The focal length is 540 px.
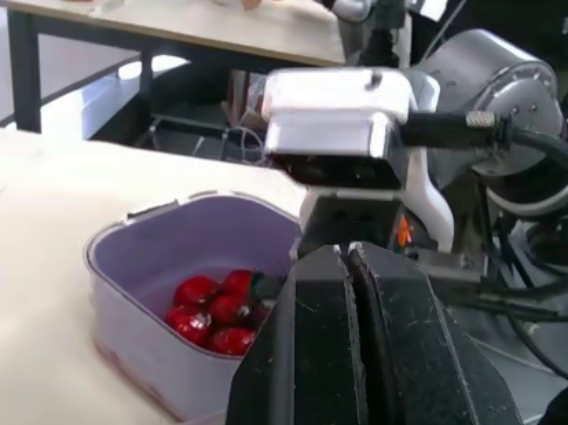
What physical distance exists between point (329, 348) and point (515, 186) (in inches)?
10.53

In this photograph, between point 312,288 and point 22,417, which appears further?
point 22,417

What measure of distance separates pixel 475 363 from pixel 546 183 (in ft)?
0.858

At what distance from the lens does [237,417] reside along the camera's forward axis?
61mm

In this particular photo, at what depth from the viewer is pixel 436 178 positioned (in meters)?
0.246

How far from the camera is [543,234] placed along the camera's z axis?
1.036 feet

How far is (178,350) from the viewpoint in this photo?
27.6 cm

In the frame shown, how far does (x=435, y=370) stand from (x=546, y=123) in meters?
0.249

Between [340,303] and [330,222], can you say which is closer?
[340,303]

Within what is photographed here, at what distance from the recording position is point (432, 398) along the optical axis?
0.189ft

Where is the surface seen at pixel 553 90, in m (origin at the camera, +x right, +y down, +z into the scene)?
(0.135, -0.061, 0.268)

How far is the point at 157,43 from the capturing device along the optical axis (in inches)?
44.16

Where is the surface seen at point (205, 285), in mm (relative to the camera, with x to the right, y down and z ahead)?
(-54, 51, 373)

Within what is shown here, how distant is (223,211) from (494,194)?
0.194 metres

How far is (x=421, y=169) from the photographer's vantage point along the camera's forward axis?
8.16 inches

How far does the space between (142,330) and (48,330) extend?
10.3 cm

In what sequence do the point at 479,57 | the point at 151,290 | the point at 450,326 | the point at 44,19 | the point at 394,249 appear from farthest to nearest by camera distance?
the point at 44,19 > the point at 151,290 > the point at 479,57 > the point at 394,249 > the point at 450,326

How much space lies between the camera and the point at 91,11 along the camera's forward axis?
1.145 metres

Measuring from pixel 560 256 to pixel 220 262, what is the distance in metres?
0.238

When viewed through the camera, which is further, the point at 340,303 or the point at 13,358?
the point at 13,358

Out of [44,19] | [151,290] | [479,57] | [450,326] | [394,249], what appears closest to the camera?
[450,326]

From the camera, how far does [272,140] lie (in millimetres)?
167

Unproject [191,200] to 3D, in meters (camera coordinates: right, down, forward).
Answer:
(-0.065, -0.008, 0.384)
